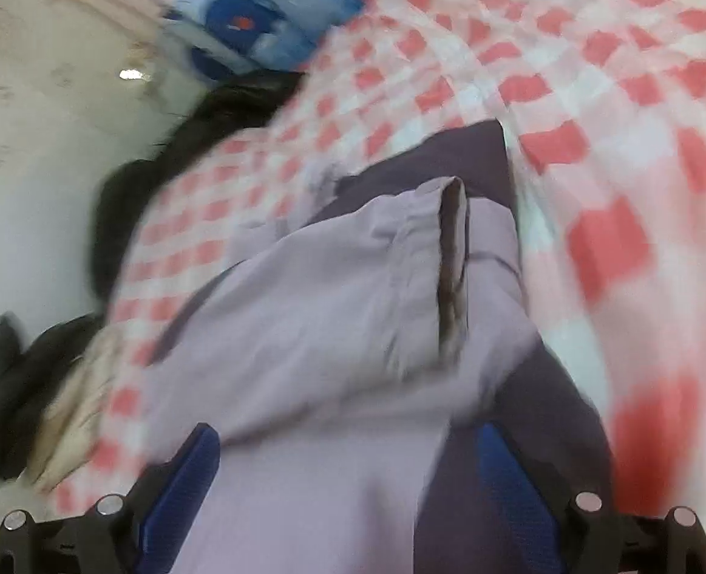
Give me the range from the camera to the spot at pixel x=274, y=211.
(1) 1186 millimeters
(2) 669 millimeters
2
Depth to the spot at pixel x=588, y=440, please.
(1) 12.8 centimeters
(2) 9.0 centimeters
1
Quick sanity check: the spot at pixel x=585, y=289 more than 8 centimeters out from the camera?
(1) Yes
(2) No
1
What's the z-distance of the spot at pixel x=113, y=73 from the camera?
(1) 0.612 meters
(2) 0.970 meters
2
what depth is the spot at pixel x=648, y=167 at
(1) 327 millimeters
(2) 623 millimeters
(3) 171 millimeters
3
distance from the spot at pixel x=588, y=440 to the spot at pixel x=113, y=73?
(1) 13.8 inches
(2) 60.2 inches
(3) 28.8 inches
2
